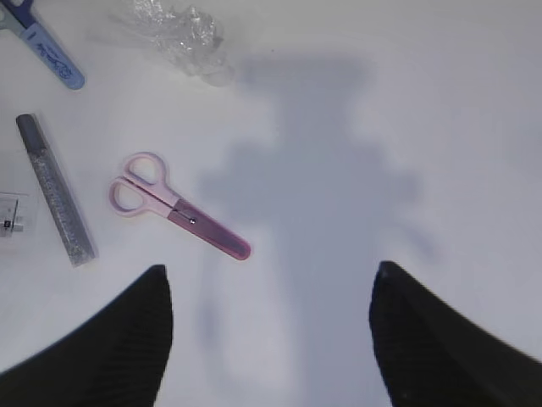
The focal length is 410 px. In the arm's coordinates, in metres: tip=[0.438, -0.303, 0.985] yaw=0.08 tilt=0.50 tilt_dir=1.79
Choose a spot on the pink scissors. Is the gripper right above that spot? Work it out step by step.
Pink scissors: at (161, 201)
Spot straight below the gripper: (283, 239)
Error right in the image ≈ -0.097 m
Error up in the image ≈ 0.031 m
Image right, in the arm's axes = (cos(yaw), sin(yaw)) = (cos(0.08), sin(0.08)) = (0.997, 0.080)
Image up, in the arm's axes = (-sin(yaw), cos(yaw)) = (-0.080, 0.997)
Move = error right × image right + error up × image up = -0.097 × (0.997, 0.080) + 0.031 × (-0.080, 0.997) = (-0.099, 0.023) m
New position = tip + move = (0.438, -0.303) + (-0.099, 0.023) = (0.339, -0.280) m
Distance to move = √((-0.099)² + 0.023²) = 0.102 m
Lined up (within 0.02 m)? 0.102 ≥ 0.02, so no
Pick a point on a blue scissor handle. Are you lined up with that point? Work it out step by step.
Blue scissor handle: at (35, 36)
Spot straight below the gripper: (283, 239)
Error right in the image ≈ -0.205 m
Error up in the image ≈ 0.170 m
Image right, in the arm's axes = (cos(yaw), sin(yaw)) = (cos(0.08), sin(0.08)) = (0.997, 0.080)
Image up, in the arm's axes = (-sin(yaw), cos(yaw)) = (-0.080, 0.997)
Move = error right × image right + error up × image up = -0.205 × (0.997, 0.080) + 0.170 × (-0.080, 0.997) = (-0.218, 0.153) m
New position = tip + move = (0.438, -0.303) + (-0.218, 0.153) = (0.220, -0.150) m
Distance to move = √((-0.218)² + 0.153²) = 0.266 m
Lined up (within 0.02 m)? 0.266 ≥ 0.02, so no
